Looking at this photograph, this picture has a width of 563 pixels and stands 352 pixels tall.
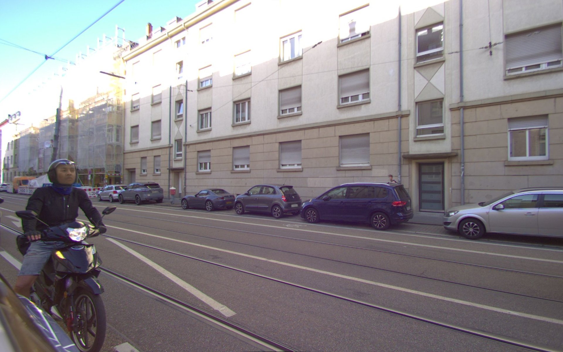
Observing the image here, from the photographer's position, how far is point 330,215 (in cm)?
1144

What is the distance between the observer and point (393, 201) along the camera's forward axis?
394 inches

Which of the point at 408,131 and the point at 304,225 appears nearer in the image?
the point at 304,225

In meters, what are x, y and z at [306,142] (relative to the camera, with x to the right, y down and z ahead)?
(1.68, -1.83, 16.93)

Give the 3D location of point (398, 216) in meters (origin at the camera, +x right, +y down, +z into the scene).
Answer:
(4.11, 1.36, 9.96)

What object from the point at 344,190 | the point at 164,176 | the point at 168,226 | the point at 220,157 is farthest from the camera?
the point at 164,176

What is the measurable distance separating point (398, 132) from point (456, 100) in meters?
2.60

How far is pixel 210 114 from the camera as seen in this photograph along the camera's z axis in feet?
73.3

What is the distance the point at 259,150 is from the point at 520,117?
1316cm

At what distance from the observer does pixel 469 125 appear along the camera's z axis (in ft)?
39.5

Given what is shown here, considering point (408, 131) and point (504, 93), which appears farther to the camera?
point (408, 131)

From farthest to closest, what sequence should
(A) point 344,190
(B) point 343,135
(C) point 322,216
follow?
(B) point 343,135 > (A) point 344,190 > (C) point 322,216

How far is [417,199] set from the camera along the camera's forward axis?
43.7 feet

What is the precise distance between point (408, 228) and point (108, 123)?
30.1 metres

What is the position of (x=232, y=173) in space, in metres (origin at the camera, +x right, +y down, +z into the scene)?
(-3.16, -0.11, 20.72)

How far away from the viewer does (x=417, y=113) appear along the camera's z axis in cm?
1348

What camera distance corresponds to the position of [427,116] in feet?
52.4

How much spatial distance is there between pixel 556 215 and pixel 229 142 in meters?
17.5

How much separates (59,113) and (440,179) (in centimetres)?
4464

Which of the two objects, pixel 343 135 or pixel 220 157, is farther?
pixel 220 157

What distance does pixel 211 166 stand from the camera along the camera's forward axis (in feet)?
72.9

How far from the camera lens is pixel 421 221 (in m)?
11.4

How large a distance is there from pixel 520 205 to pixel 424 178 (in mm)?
5524
